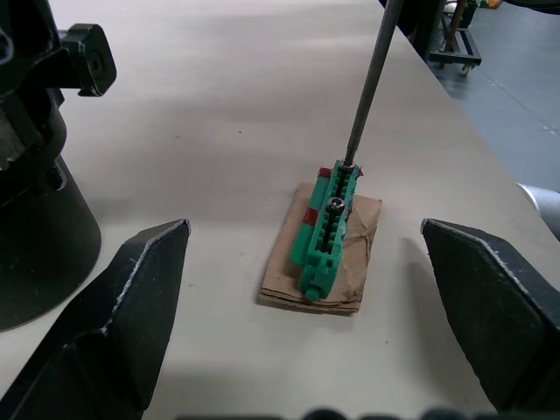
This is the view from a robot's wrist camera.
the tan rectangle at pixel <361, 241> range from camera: 11.0 cm.
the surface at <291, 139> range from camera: 15.4 cm.
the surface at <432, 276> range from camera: 10.5 cm.
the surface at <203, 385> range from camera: 8.2 cm.
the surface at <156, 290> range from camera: 7.5 cm.
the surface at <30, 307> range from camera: 9.0 cm.
